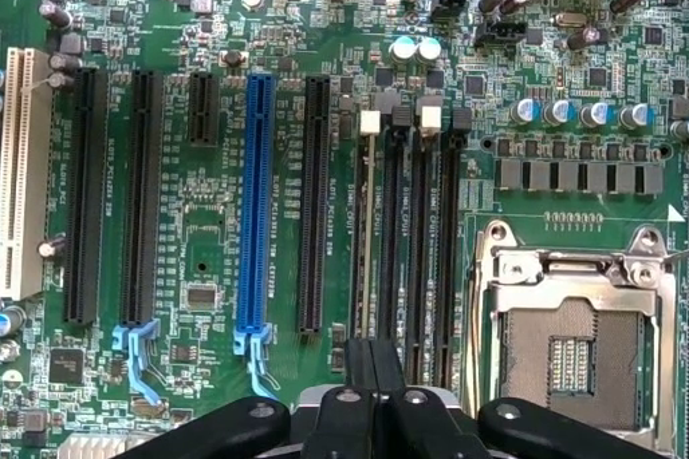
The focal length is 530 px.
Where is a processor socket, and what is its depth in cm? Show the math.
Position in the image: (571, 332)
Opposite edges: (469, 334), (674, 339)
Size in pixels = sqrt((674 - 469)^2 + (339 - 334)^2) = 205 px
Physical size ≈ 7.6 cm
Depth = focal length * physical size / size in pixels = 530 * 7.6 / 205 = 19.6 cm
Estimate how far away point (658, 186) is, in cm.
18.8
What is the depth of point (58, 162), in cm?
19.1
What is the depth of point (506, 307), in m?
0.187
